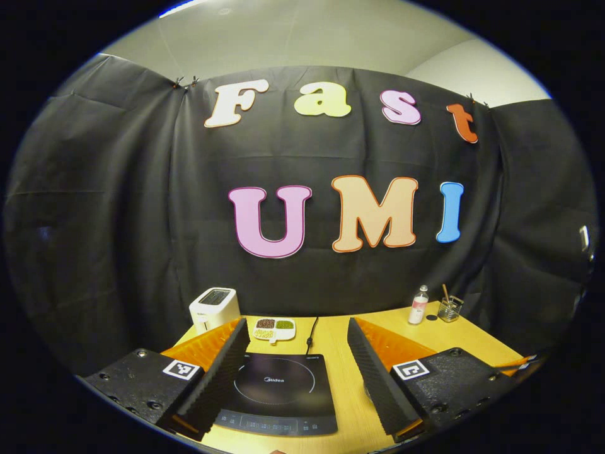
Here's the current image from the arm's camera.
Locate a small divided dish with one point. (274, 328)
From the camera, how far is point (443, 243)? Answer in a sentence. Point (443, 243) has a depth from the camera of 0.713m.
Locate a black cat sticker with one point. There isn't a black cat sticker in this view.
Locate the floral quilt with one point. I don't see the floral quilt anywhere in the frame.
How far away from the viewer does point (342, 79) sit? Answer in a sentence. Looking through the camera, point (342, 79) is about 0.657m away.
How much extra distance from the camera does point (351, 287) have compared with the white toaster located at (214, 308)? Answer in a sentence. The front-to-back separation from the white toaster located at (214, 308) back to point (351, 287) is 0.200m.
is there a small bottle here yep
